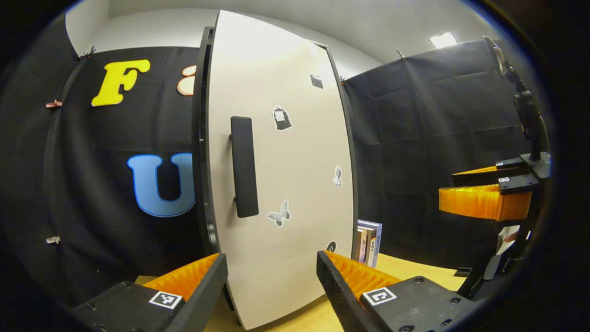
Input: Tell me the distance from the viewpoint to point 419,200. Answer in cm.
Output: I'd estimate 96.6 centimeters.
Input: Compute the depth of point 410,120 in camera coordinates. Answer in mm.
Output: Roughly 1024 millimeters from the viewpoint.
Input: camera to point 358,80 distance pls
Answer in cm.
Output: Depth: 129.4 centimeters.
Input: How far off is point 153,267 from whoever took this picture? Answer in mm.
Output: Somewhere near 561 millimeters.
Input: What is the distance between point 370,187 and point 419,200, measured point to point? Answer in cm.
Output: Roughly 37.4 centimeters in a straight line.
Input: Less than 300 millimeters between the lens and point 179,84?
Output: no
